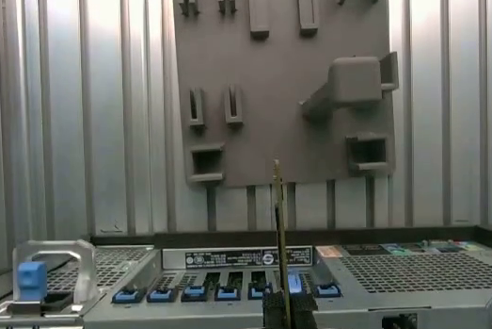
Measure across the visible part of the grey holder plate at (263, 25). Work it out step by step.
Physical span ≈ 19.9 cm
Opposite edges: (179, 75), (395, 60)
Span in pixels = √((395 - 179)² + (75 - 60)²) = 217 px
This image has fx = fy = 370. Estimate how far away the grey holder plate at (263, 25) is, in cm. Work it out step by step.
Distance = focal length × physical span / span in pixels = 370 × 19.9 / 217 = 33.9 cm
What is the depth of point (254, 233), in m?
0.358
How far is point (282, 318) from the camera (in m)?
0.132
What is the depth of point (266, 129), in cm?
36.2
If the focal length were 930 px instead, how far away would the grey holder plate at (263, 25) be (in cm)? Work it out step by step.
Distance = focal length × physical span / span in pixels = 930 × 19.9 / 217 = 85.3 cm
